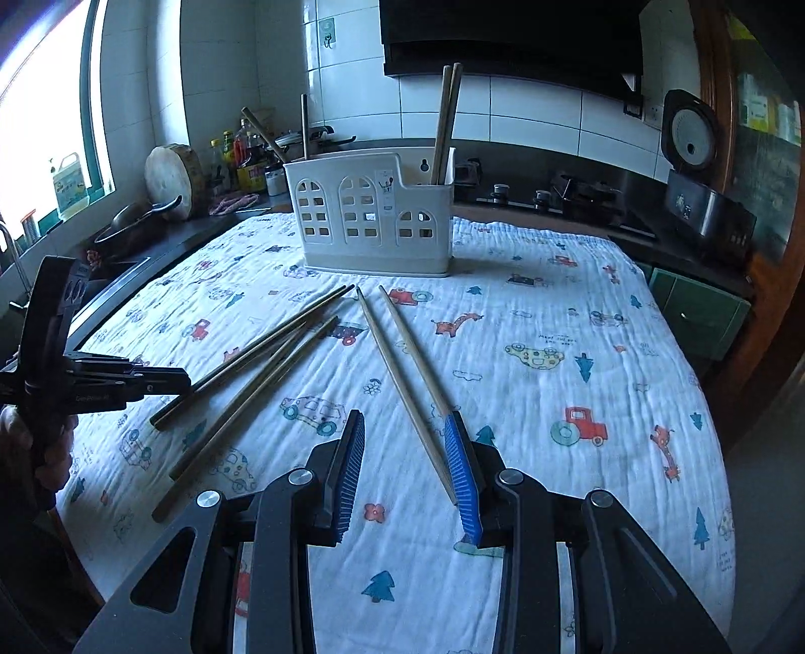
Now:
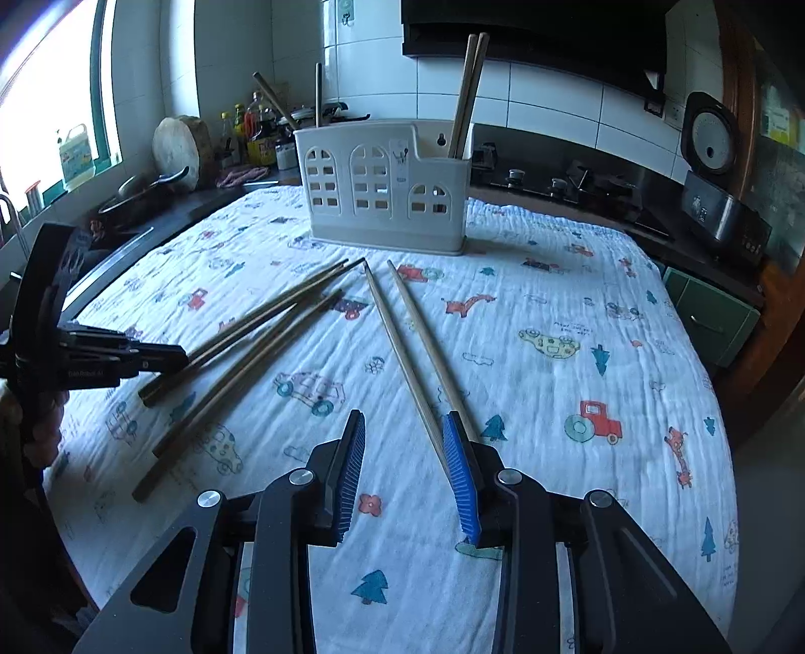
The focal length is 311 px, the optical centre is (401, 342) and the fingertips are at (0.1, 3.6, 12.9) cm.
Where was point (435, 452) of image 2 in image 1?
[430, 462]
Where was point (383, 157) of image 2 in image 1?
[369, 187]
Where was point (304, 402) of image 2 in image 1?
[309, 423]
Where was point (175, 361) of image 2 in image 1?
[179, 384]
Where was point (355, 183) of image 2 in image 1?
[345, 213]
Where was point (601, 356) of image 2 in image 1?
[585, 364]
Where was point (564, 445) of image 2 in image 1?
[551, 449]
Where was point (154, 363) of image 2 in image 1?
[158, 386]
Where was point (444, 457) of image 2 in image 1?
[442, 464]
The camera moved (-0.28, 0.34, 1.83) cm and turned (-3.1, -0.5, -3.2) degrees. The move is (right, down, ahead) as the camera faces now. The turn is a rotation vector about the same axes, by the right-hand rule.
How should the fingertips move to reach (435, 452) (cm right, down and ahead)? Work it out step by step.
Match in image 1: (430, 462)
Lens distortion: small
With the camera's turn undone = (430, 462) rotated by (3.1, 0.5, 3.2) degrees = (426, 445)
Disparity in x = 426 − 435 = -9 px, too small to triangulate
Depth by eye ≈ 16.3 cm
Right of the camera ≈ 1.9 cm
Down from the camera ≈ 6.1 cm
Offset = (right, down, depth) − fingertips = (1.9, 6.1, 16.3) − (0.1, 3.6, 12.9) = (1.8, 2.5, 3.4) cm
Would closing now pinch that exact spot? no
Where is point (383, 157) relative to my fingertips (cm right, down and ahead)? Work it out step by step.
Match in image 1: (369, 187)
Lens distortion: too large to triangulate
Depth by eye ≈ 26.7 cm
Right of the camera ≈ -1.8 cm
Down from the camera ≈ -18.2 cm
Offset = (right, down, depth) − fingertips = (-1.8, -18.2, 26.7) − (0.1, 3.6, 12.9) = (-1.9, -21.8, 13.8) cm
Would closing now pinch that exact spot? no
